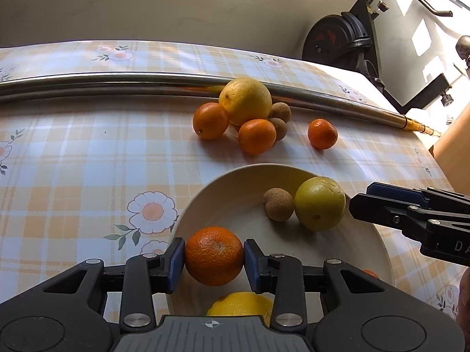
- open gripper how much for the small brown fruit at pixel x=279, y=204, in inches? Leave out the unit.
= 1.0
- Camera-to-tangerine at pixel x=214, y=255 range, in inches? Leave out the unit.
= 5.3
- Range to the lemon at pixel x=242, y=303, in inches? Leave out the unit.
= 5.1
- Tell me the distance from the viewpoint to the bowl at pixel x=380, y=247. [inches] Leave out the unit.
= 7.9
